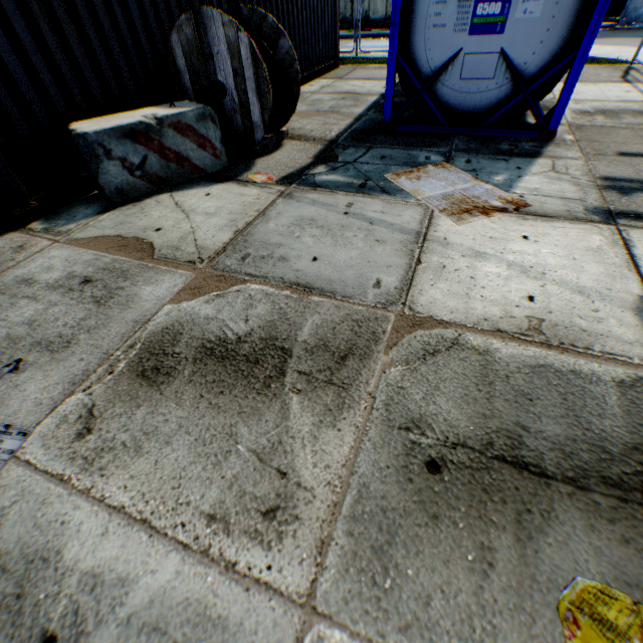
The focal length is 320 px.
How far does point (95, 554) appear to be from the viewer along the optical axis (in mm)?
1565

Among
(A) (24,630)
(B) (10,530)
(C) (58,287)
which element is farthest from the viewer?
(C) (58,287)

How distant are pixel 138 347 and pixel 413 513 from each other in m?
2.23

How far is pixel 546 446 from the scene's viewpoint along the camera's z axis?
6.01 feet

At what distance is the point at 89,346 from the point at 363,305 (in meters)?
2.22

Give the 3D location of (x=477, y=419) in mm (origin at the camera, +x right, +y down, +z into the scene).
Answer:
(955, 599, 1965)

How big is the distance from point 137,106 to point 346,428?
19.6ft

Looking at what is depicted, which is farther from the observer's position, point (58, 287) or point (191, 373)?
point (58, 287)

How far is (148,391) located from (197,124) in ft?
13.4

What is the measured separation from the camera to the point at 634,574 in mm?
1422

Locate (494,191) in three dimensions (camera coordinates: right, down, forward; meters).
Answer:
(2.24, -1.68, 4.15)

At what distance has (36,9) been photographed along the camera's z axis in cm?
372

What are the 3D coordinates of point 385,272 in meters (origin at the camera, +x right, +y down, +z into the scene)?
(0.60, -0.46, 3.04)

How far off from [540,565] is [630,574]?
38 cm

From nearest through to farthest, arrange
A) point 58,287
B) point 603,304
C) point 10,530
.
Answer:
1. point 10,530
2. point 603,304
3. point 58,287

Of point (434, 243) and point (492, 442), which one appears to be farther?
point (434, 243)

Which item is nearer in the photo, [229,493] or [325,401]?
[229,493]

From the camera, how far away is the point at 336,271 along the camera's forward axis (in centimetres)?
309

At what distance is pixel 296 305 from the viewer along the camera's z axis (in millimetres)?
2770

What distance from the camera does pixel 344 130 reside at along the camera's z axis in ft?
20.9

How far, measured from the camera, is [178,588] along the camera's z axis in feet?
4.79

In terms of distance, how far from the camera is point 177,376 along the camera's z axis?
230cm

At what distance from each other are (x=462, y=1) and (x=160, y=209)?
536cm
